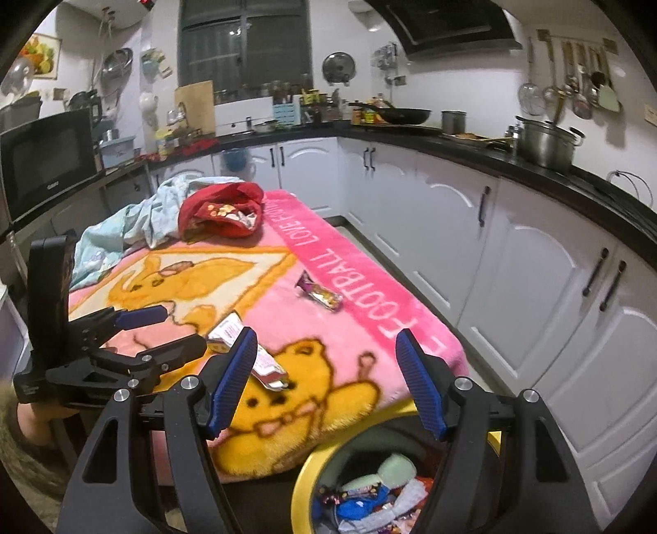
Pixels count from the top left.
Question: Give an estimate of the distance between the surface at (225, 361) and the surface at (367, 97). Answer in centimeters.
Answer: 240.6 centimeters

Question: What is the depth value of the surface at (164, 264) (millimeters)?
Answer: 475 millimeters

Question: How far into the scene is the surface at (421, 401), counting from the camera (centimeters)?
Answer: 7.8 centimeters

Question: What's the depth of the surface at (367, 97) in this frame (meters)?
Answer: 1.858 meters

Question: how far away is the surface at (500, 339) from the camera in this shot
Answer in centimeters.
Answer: 65.2 centimeters

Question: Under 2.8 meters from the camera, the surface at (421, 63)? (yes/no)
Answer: Yes

